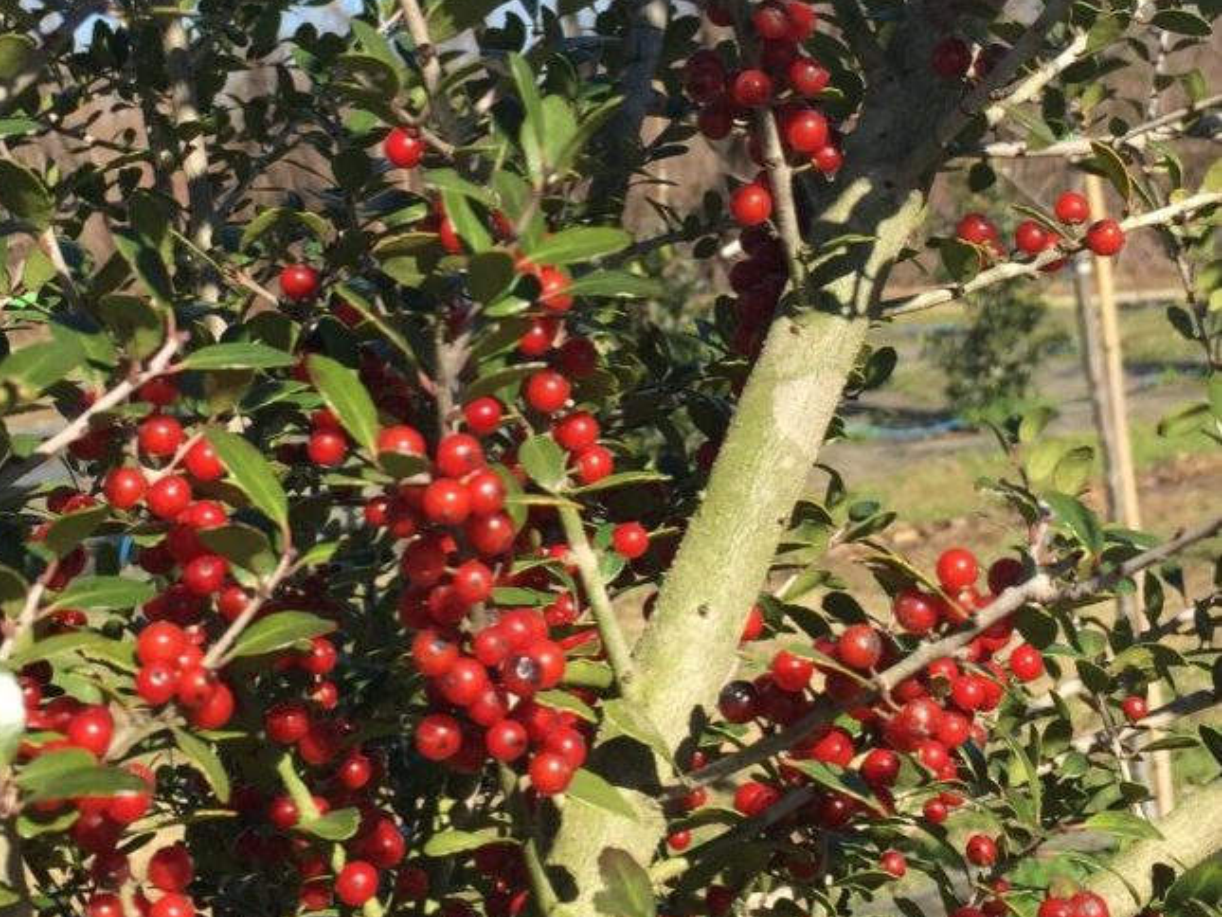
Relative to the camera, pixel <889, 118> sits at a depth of 47.3 cm.
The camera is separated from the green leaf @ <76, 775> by 38.1 cm.
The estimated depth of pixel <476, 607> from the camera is 43.1 cm.
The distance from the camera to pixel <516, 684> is 42.5 cm.
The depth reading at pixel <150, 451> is 43.5 cm.
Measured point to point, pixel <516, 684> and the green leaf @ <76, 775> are 8.0 cm apart.
